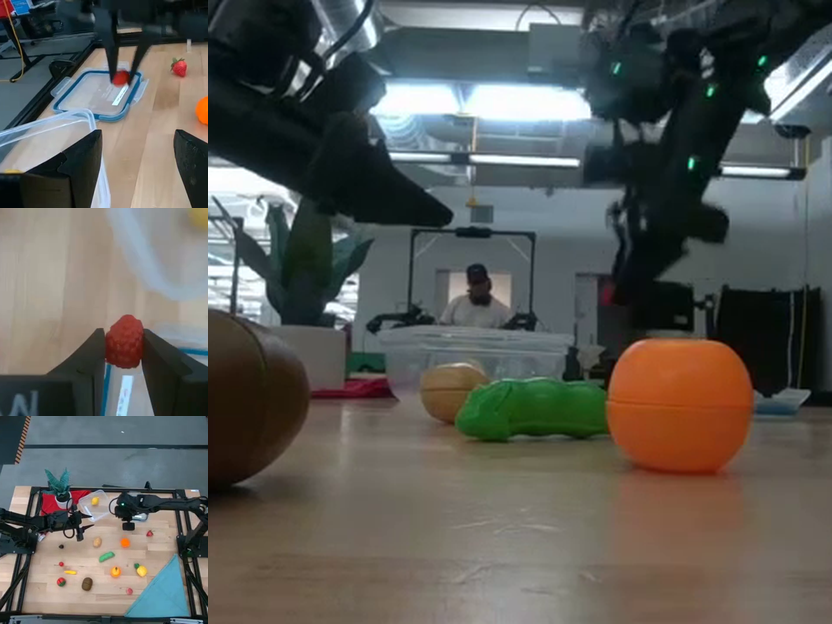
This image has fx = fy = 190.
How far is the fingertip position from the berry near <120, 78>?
About 0.158 m
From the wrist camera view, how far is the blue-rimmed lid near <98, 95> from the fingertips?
About 0.313 m
